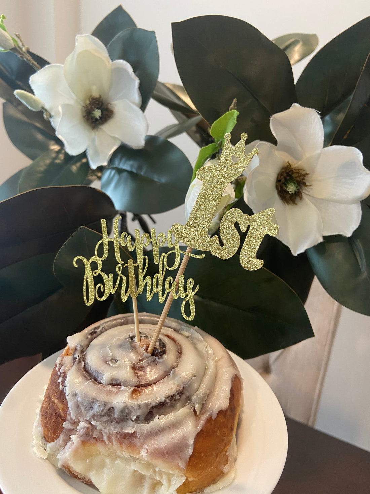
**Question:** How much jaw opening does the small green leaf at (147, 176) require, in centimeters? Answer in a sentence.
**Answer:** The width of the small green leaf at (147, 176) is 7.5 centimeters.

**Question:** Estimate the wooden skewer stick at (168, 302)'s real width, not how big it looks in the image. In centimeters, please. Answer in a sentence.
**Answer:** For the wooden skewer stick at (168, 302), the width is 0.4 centimeters.

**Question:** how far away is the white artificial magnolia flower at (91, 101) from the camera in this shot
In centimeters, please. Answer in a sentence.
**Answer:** The white artificial magnolia flower at (91, 101) is at a depth of 39.0 centimeters.

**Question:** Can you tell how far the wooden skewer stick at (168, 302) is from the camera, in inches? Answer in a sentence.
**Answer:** In this image, the depth of the wooden skewer stick at (168, 302) is roughly 12.4 inches.

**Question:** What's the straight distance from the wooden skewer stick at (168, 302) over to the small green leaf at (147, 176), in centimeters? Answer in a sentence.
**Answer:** Between the wooden skewer stick at (168, 302) and the small green leaf at (147, 176), the distance is 12.0 centimeters.

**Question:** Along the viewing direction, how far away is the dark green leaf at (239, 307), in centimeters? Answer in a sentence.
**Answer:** Relative to the camera, the dark green leaf at (239, 307) sits at a depth of 36.9 centimeters.

